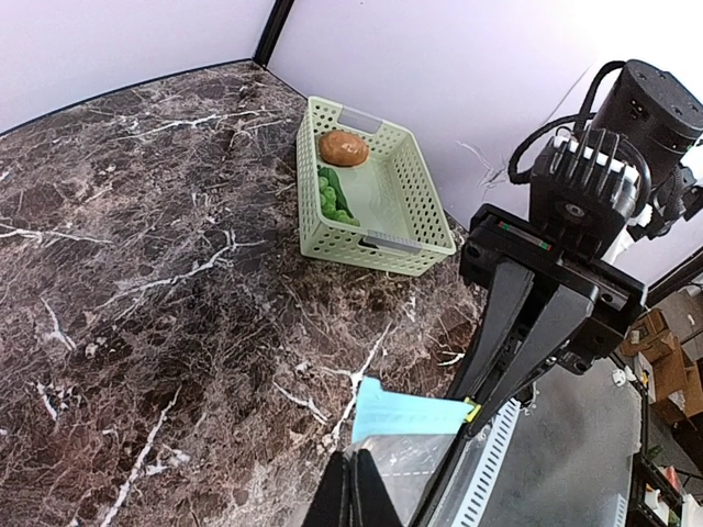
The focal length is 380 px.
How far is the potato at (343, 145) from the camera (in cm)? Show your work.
Physical span: about 5.9 cm
Edges: (343, 132), (343, 166)
Span in pixels = 166 - 132 = 34 px
Distance = focal length * physical span / span in pixels = 380 * 5.9 / 34 = 65.9 cm
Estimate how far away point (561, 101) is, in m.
0.547
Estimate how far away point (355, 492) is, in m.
0.071
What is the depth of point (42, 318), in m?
0.295
